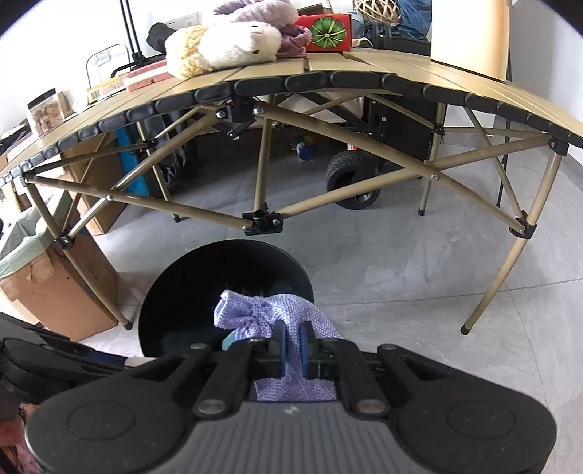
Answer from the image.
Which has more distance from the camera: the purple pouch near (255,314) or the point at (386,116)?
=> That's the point at (386,116).
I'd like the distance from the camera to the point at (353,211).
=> It's 83.4 cm away.
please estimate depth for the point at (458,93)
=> It's 12.9 cm away.
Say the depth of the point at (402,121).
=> It's roughly 74.1 cm from the lens.
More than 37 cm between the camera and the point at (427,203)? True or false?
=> True.
